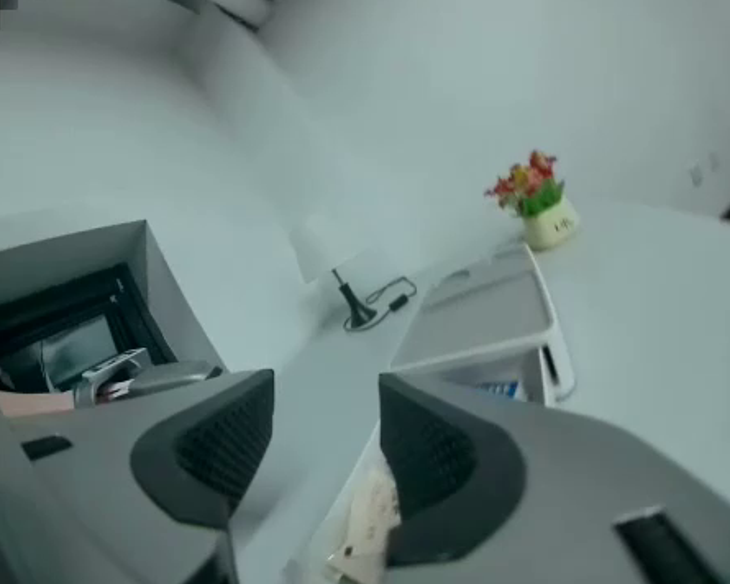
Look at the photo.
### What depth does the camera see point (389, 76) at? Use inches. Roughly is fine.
34 in.

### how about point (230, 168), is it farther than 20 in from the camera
yes

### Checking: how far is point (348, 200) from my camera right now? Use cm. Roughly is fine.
97 cm from the camera.

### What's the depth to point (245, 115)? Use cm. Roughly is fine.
It's roughly 92 cm from the lens.

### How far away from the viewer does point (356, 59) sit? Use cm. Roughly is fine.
Looks like 85 cm.

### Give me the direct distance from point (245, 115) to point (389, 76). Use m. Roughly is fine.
They're about 0.72 m apart.

